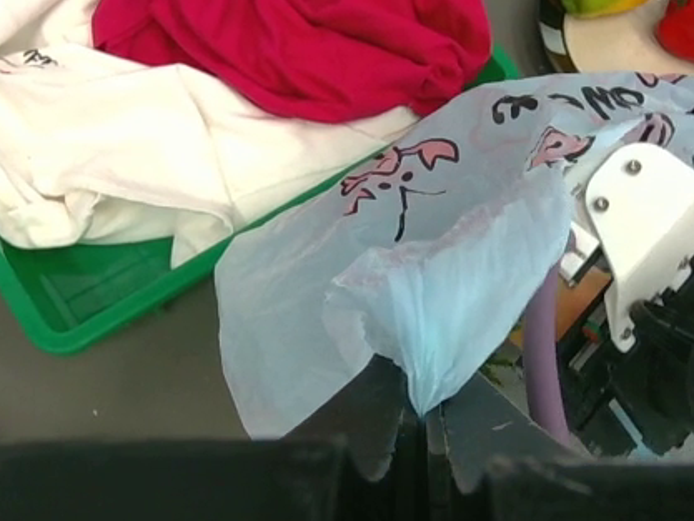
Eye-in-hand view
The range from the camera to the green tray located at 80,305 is 43.7 centimetres.
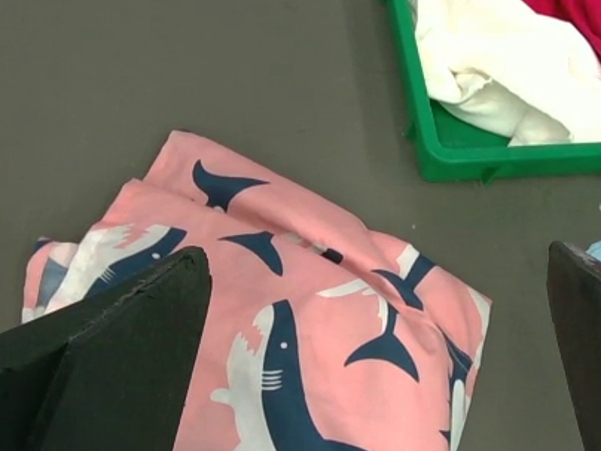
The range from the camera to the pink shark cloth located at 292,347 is 34.7 centimetres.
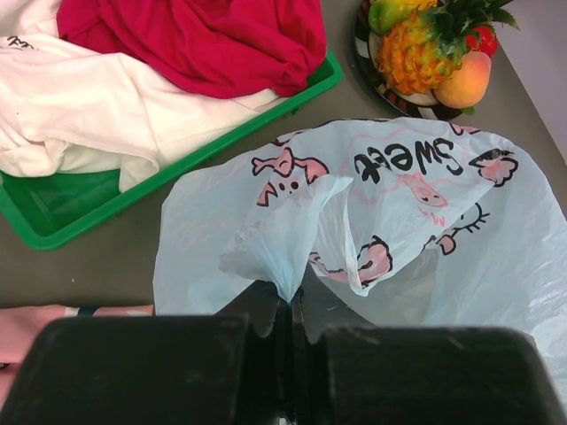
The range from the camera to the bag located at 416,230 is 19.6 centimetres.
